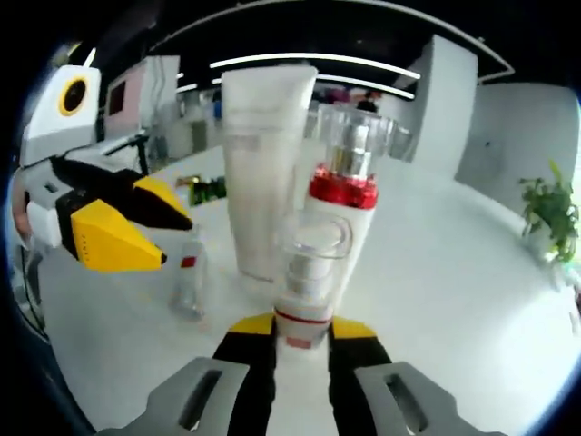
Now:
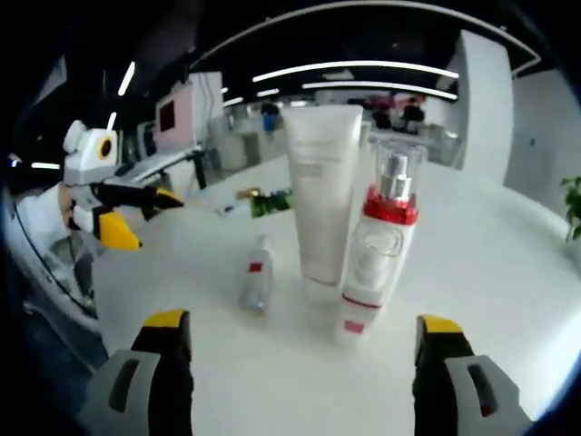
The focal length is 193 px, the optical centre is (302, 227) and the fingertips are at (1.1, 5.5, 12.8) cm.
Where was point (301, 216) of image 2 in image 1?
[234, 199]
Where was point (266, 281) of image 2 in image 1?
[200, 277]
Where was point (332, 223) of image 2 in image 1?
[270, 208]
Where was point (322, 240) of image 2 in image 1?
[258, 228]
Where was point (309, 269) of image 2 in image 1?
[244, 262]
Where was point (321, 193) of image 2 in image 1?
[258, 170]
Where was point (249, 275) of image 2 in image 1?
[181, 272]
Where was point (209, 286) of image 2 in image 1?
[141, 285]
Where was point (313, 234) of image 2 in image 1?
[248, 221]
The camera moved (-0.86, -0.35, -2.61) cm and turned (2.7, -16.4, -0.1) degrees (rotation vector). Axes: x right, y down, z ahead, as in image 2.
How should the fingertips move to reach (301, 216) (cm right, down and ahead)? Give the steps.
Match in image 1: (234, 199)
Lens distortion: small
Corrected for the turn = (234, 199) rotated by (-2.7, 16.4, 0.1) degrees = (292, 210)
Disparity in x = 292 - 301 = -9 px, too small to triangulate
Depth ~ 15.8 cm
Right of the camera = (x - centre x) * depth / focal length = (301 - 302) * 15.8 / 193 = -0.1 cm
Down from the camera = (y - centre y) * depth / focal length = (216 - 227) * 15.8 / 193 = -0.9 cm
Offset = (right, down, depth) - fingertips = (-0.1, -0.9, 15.8) - (1.1, 5.5, 12.8) = (-1.2, -6.4, 3.0) cm
Would closing now pinch that exact spot? no
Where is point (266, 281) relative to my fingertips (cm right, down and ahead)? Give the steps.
Match in image 1: (200, 277)
Lens distortion: too large to triangulate
Depth ~ 20.1 cm
Right of the camera ~ -3.9 cm
Down from the camera ~ 5.8 cm
Offset = (right, down, depth) - fingertips = (-3.9, 5.8, 20.1) - (1.1, 5.5, 12.8) = (-5.0, 0.3, 7.3) cm
Would closing now pinch that exact spot? no
